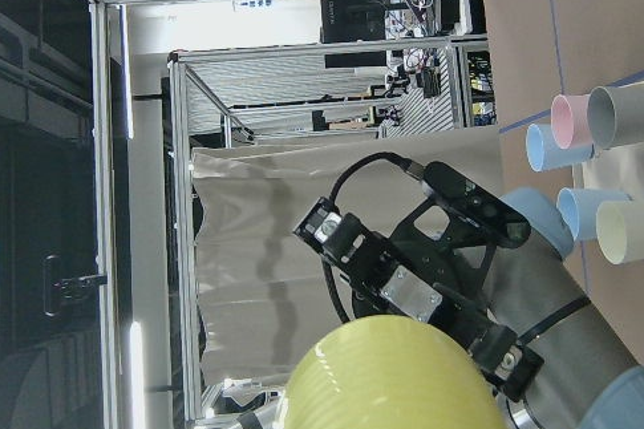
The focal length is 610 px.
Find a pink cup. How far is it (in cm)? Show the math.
Location: (570, 129)
Endpoints: (568, 96), (573, 146)
Apparent size = √((573 − 568)² + (146 − 96)²) = 50 px
True size ≈ 6.9 cm
Depth = focal length × true size ÷ apparent size = 610 × 6.9 ÷ 50 = 84.2 cm
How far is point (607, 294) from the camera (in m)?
0.94
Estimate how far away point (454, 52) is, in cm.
209.7
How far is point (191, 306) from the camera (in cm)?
197.4
